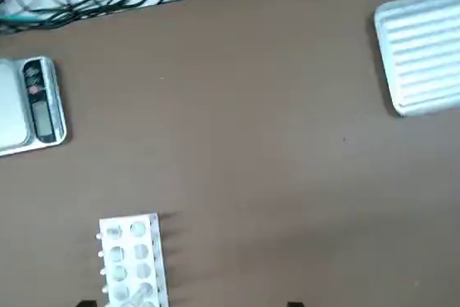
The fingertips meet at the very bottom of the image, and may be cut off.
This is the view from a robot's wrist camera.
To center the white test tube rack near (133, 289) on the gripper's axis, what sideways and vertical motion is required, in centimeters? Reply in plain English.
To center the white test tube rack near (133, 289) on the tool axis, the gripper moves 10.9 cm to the left and 11.4 cm down.
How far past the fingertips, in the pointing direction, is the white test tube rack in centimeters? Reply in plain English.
The approach-axis offset between the TCP and the white test tube rack is 29.5 cm.
